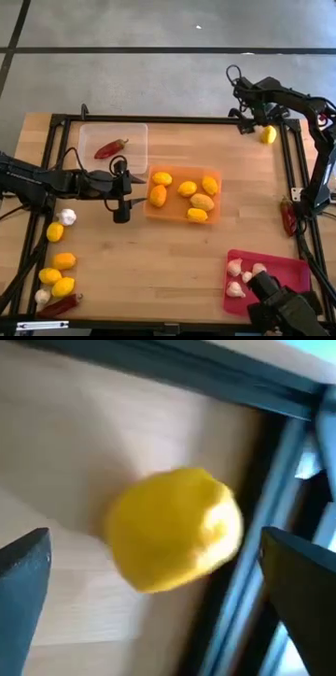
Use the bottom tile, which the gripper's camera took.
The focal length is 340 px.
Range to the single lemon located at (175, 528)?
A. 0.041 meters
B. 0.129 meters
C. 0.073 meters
B
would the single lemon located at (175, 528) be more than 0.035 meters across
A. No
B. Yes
B
